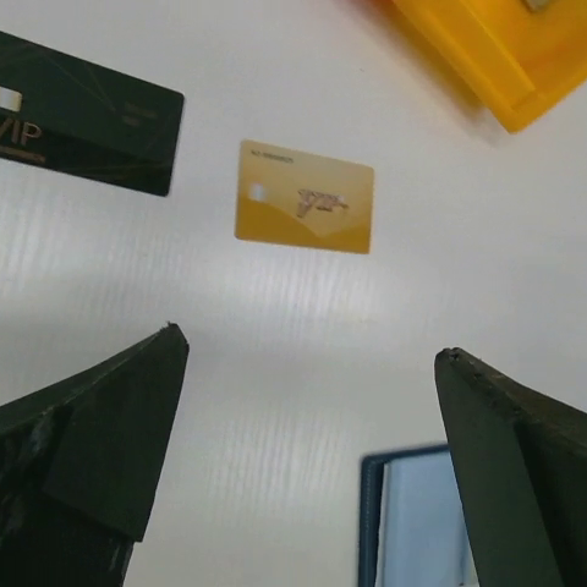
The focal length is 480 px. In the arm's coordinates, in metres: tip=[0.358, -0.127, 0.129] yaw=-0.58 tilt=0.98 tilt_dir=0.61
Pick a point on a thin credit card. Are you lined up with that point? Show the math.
Thin credit card: at (54, 110)
Going straight down, the gripper lands at: (206, 337)
Error right in the image ~ -0.070 m
Error up in the image ~ 0.105 m
Image right, in the arm's axes = (cos(yaw), sin(yaw)) = (cos(-0.58), sin(-0.58)) = (0.836, -0.548)
Image up, in the arm's axes = (-sin(yaw), cos(yaw)) = (0.548, 0.836)
Move = error right * image right + error up * image up = -0.070 * (0.836, -0.548) + 0.105 * (0.548, 0.836) = (-0.001, 0.126) m
New position = tip + move = (0.358, -0.127) + (-0.001, 0.126) = (0.357, -0.001) m
Length of the move = sqrt((-0.001)**2 + 0.126**2) = 0.126 m
Lined up (within 0.02 m)? 0.126 >= 0.02, so no
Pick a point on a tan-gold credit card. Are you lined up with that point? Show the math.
Tan-gold credit card: at (301, 198)
Going straight down, the gripper lands at: (206, 337)
Error right in the image ~ 0.054 m
Error up in the image ~ 0.077 m
Image right, in the arm's axes = (cos(yaw), sin(yaw)) = (cos(-0.58), sin(-0.58)) = (0.836, -0.548)
Image up, in the arm's axes = (-sin(yaw), cos(yaw)) = (0.548, 0.836)
Move = error right * image right + error up * image up = 0.054 * (0.836, -0.548) + 0.077 * (0.548, 0.836) = (0.087, 0.035) m
New position = tip + move = (0.358, -0.127) + (0.087, 0.035) = (0.445, -0.092) m
Length of the move = sqrt(0.087**2 + 0.035**2) = 0.094 m
Lined up (within 0.02 m)? 0.094 >= 0.02, so no
